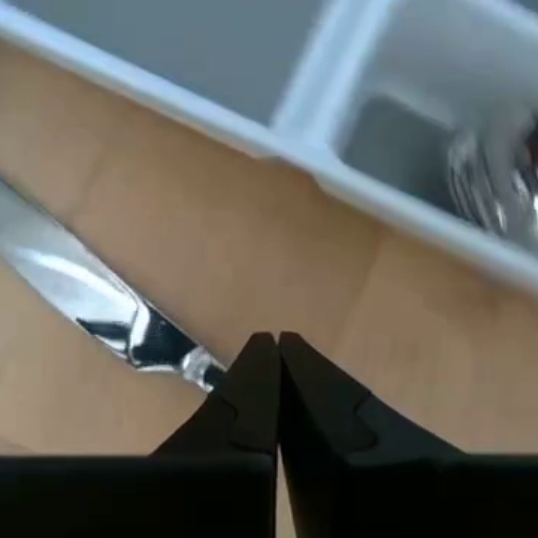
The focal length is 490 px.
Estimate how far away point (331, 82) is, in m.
0.12
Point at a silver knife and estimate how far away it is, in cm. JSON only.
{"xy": [53, 277], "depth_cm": 15.7}
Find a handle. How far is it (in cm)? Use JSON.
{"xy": [195, 363], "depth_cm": 15.8}
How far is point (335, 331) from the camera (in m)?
0.17
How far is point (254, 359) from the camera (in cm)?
8.8
